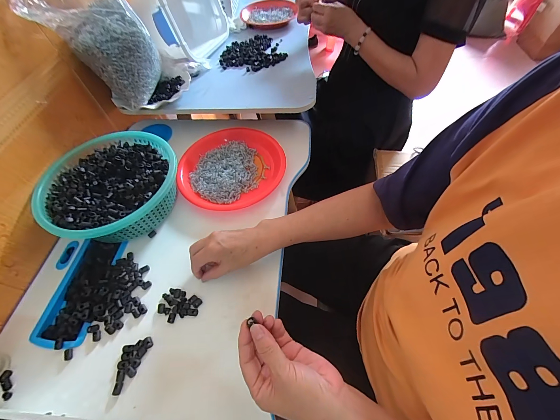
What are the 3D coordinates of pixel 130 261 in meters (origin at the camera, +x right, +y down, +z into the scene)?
(-0.274, 0.094, 0.460)

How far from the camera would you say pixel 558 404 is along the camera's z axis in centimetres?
14.8

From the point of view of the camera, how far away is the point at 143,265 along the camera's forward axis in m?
0.454

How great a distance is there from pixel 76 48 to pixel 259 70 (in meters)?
0.399

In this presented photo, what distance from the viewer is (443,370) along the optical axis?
226 mm

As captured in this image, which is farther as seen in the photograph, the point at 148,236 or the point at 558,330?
the point at 148,236

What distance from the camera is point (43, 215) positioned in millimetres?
427

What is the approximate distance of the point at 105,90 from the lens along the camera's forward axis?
0.622 meters

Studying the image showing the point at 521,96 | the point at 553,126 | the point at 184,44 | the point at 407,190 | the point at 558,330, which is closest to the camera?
the point at 558,330

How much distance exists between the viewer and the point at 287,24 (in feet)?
2.826

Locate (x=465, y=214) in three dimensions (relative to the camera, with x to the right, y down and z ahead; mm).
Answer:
(180, 4, 245)

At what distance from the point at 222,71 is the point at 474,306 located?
757 millimetres

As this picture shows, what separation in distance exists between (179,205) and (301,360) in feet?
1.215

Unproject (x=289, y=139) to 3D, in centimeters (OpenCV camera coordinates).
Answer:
(2.5, -18.9, 67.2)

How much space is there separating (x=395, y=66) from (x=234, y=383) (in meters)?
0.759

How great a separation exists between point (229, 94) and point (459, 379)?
2.225 ft

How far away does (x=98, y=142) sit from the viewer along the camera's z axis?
53.0 cm

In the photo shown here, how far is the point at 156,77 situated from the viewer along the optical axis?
0.593 metres

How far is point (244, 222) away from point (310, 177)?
0.433m

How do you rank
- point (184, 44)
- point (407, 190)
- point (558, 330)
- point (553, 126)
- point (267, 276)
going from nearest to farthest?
1. point (558, 330)
2. point (553, 126)
3. point (407, 190)
4. point (267, 276)
5. point (184, 44)

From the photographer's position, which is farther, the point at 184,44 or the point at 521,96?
the point at 184,44

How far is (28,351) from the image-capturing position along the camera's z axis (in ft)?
1.303

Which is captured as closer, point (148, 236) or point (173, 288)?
point (173, 288)
